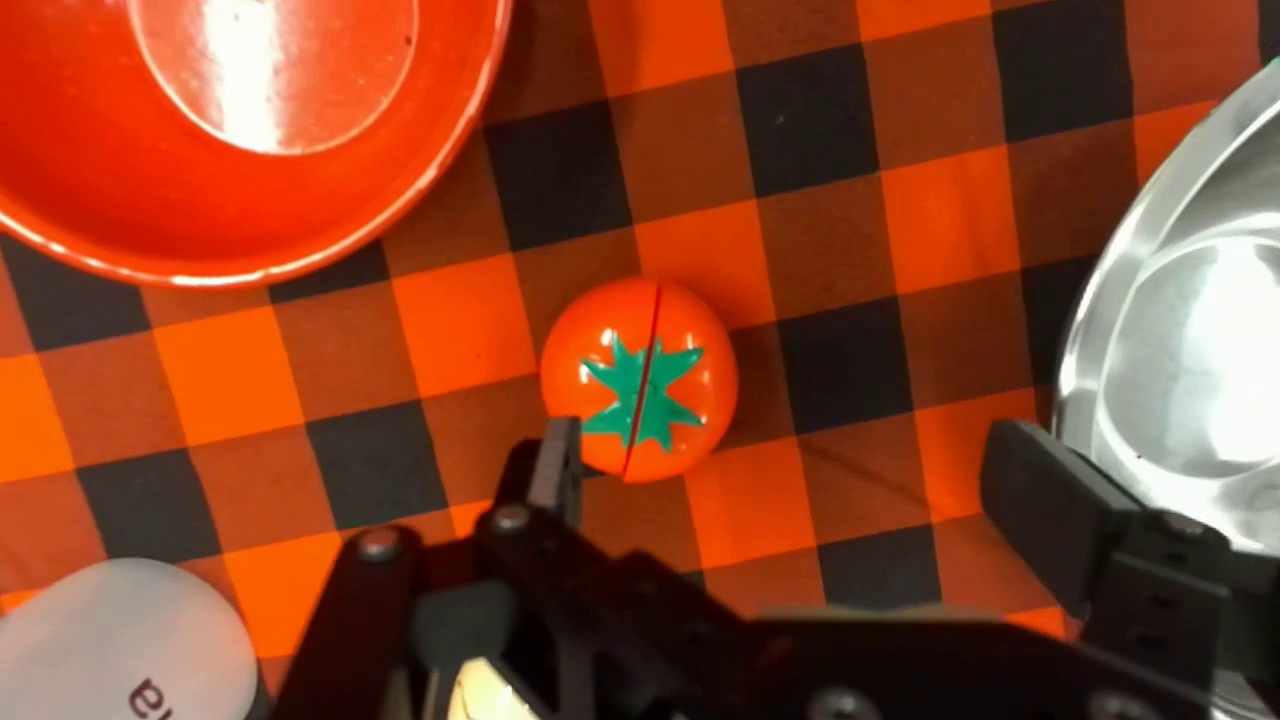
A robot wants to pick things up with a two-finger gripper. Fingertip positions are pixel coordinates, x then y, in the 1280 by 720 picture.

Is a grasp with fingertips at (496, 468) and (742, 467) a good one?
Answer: No

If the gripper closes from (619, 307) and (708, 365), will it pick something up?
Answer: No

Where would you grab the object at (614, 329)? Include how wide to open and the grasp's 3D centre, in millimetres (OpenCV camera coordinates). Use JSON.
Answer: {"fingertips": [[512, 370], [764, 357]], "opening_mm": 79, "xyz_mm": [-1, 0, 231]}

